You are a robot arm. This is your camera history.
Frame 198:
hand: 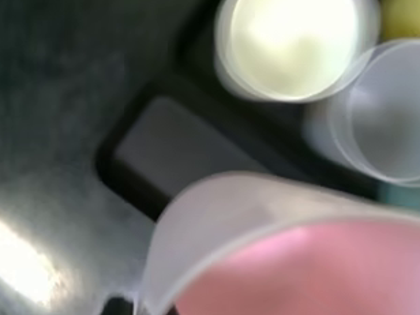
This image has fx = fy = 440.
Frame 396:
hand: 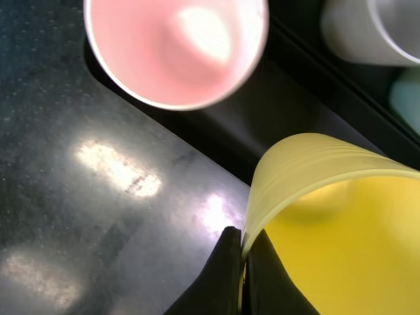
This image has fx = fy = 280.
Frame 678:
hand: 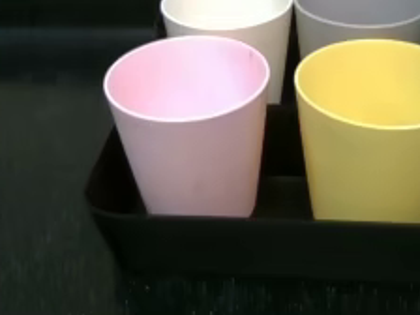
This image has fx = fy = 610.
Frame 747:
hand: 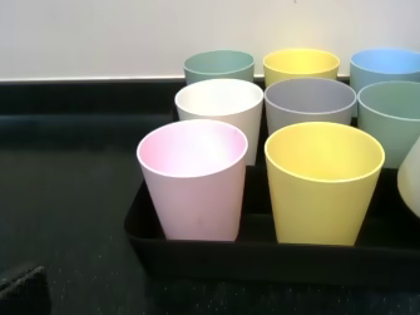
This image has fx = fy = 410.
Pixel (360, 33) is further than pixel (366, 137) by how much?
16.7 cm
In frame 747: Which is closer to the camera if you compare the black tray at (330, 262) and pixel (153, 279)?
The black tray at (330, 262)
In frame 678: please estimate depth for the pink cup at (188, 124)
24.5 cm
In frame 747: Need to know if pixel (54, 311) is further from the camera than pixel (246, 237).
No
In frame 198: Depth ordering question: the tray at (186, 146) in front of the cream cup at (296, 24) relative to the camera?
No
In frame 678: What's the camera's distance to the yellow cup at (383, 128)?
22.5 cm
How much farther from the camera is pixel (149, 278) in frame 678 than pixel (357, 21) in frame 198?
4.7 cm
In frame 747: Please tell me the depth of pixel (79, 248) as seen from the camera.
32.7 cm
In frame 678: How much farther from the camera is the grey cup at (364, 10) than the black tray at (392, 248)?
9.3 cm
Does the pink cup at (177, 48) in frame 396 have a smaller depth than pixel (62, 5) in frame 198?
Yes
